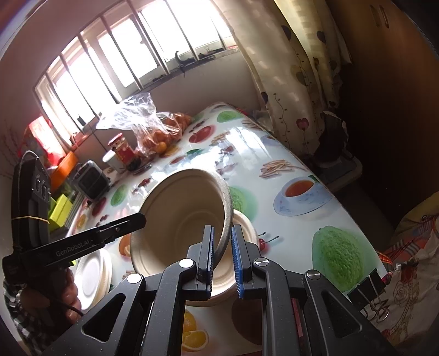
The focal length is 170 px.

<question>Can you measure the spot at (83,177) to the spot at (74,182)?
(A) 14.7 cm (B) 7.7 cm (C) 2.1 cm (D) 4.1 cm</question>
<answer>D</answer>
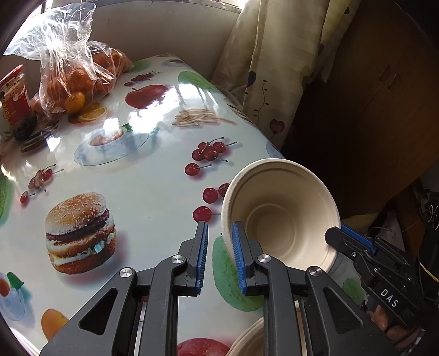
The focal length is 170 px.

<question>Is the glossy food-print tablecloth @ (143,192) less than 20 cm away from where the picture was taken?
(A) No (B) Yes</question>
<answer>B</answer>
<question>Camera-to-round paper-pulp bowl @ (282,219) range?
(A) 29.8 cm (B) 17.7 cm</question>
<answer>B</answer>
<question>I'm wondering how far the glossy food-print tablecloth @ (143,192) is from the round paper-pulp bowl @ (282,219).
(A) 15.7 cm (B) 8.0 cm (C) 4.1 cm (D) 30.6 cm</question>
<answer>A</answer>
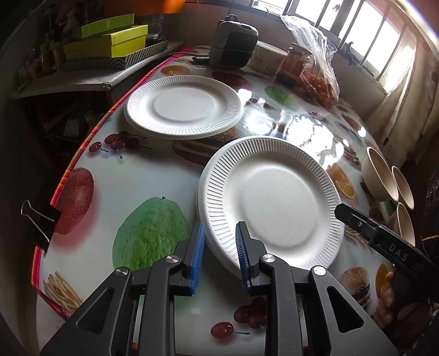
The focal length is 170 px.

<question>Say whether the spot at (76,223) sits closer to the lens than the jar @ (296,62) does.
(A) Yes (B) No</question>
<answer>A</answer>
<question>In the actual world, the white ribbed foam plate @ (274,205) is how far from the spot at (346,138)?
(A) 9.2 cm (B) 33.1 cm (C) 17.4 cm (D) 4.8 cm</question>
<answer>B</answer>
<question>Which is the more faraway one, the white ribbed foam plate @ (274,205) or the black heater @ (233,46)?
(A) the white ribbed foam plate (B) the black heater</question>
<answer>B</answer>
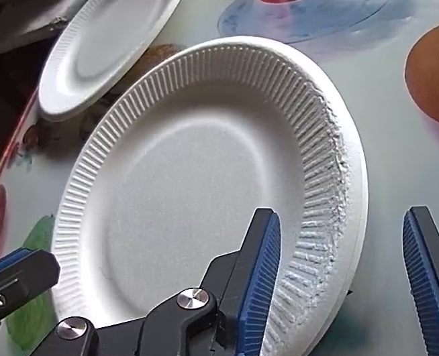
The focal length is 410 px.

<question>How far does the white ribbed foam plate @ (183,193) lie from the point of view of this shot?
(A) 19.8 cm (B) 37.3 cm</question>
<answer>A</answer>
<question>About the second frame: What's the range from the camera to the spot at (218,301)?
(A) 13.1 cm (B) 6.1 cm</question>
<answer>A</answer>
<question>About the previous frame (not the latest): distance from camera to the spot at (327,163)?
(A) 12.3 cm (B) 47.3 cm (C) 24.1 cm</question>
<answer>C</answer>
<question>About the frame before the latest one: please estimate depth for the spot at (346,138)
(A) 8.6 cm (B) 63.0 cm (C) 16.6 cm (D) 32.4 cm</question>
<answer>D</answer>
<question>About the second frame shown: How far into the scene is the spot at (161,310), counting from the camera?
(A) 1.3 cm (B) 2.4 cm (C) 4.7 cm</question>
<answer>C</answer>
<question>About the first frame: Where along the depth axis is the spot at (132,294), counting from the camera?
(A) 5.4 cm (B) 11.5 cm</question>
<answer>A</answer>
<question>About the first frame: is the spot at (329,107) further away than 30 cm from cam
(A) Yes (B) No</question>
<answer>A</answer>
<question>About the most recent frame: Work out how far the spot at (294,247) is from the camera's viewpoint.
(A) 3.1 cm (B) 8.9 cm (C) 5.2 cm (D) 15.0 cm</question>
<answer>D</answer>
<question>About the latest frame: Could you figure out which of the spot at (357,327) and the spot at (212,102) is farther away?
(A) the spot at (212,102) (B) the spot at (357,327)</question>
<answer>A</answer>
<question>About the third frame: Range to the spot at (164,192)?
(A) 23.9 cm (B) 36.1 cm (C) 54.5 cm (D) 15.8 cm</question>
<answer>D</answer>
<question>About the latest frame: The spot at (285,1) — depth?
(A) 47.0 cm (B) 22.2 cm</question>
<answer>B</answer>
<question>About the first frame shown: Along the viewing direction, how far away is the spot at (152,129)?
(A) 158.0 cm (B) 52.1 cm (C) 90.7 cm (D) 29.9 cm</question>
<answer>B</answer>
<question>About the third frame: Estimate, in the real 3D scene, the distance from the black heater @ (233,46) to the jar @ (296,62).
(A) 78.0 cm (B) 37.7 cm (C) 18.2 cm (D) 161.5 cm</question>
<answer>C</answer>
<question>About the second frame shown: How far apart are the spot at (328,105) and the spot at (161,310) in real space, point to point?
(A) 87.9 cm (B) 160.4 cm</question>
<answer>A</answer>
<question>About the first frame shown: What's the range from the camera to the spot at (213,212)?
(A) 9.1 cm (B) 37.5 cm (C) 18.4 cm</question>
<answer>C</answer>
